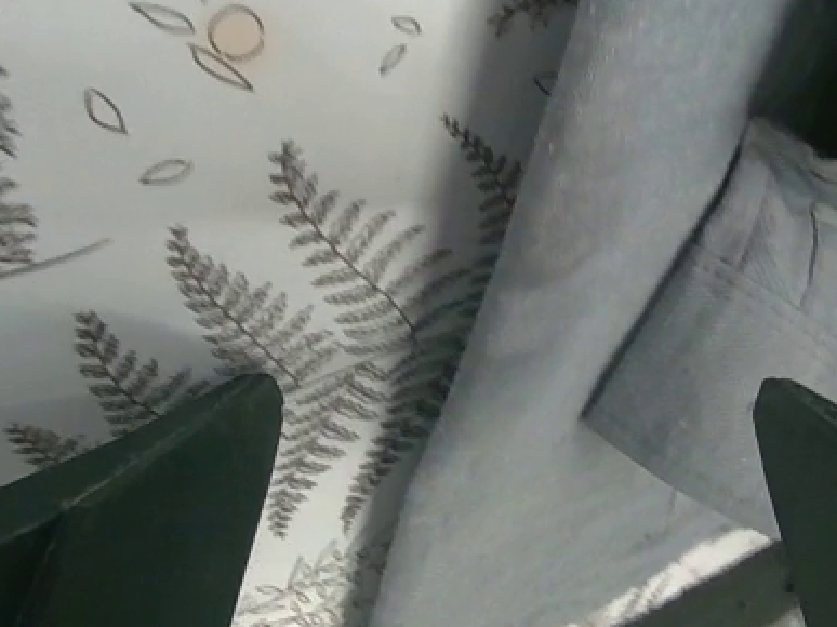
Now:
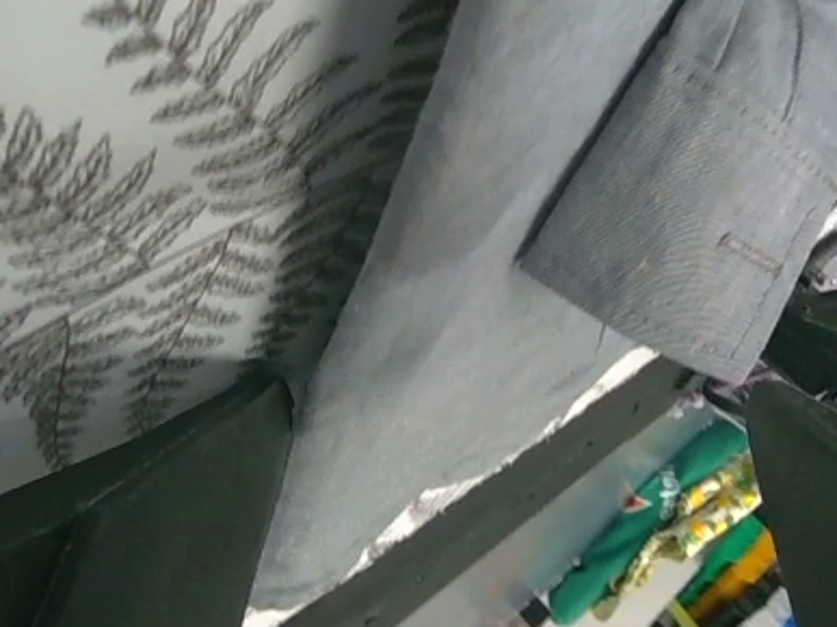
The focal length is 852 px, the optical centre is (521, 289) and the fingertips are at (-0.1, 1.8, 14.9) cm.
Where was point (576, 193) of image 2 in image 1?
[628, 363]
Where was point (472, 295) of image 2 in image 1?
[542, 439]
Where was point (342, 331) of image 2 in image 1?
[431, 450]
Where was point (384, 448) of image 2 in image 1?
[466, 570]
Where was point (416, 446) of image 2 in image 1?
[496, 576]
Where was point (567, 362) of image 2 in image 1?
[639, 522]
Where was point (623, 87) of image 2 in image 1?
[664, 282]
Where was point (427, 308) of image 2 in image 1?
[500, 441]
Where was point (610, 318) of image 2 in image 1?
[660, 470]
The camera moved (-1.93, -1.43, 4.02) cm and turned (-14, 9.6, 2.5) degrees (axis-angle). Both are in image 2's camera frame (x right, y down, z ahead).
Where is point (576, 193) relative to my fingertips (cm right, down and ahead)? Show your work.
Match in image 1: (628, 363)
Lens distortion: small
Without the rotation = (628, 363) rotated by (14, -9.6, -2.5) degrees = (483, 152)
Parallax in x = 483 - 576 = -93 px
Pixels from centre = 483 - 521 = -38 px
Depth = (focal length · move right - pixels from centre · move ahead) / parallax = (852 · (-1.93) - (-38) · 4.02) / (-93) = (-1644.36 - (-152.76)) / (-93) = -1491.6 / (-93) = 16.0 cm
Right of the camera = (x - centre x) · depth / focal length = (576 - 521) · 16.0 / 852 = 1.0 cm
Down from the camera = (y - centre y) · depth / focal length = (193 - 289) · 16.0 / 852 = -1.8 cm
From the fingertips = (right, down, depth) - fingertips = (1.0, -1.8, 16.0) - (-0.1, 1.8, 14.9) = (1.1, -3.6, 1.1) cm
If I closed now, would that point be between the fingertips? no
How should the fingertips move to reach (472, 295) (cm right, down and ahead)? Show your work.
Match in image 1: (542, 439)
Lens distortion: small
Without the rotation = (542, 439) rotated by (14, -9.6, -2.5) degrees = (400, 231)
Parallax in x = 400 - 472 = -72 px
Pixels from centre = 400 - 521 = -121 px
Depth = (focal length · move right - pixels from centre · move ahead) / parallax = (852 · (-1.93) - (-121) · 4.02) / (-72) = (-1644.36 - (-486.42)) / (-72) = -1157.94 / (-72) = 16.1 cm
Right of the camera = (x - centre x) · depth / focal length = (472 - 521) · 16.1 / 852 = -0.9 cm
Down from the camera = (y - centre y) · depth / focal length = (295 - 289) · 16.1 / 852 = 0.1 cm
From the fingertips = (right, down, depth) - fingertips = (-0.9, 0.1, 16.1) - (-0.1, 1.8, 14.9) = (-0.8, -1.7, 1.2) cm
If I closed now, would that point be between the fingertips? no
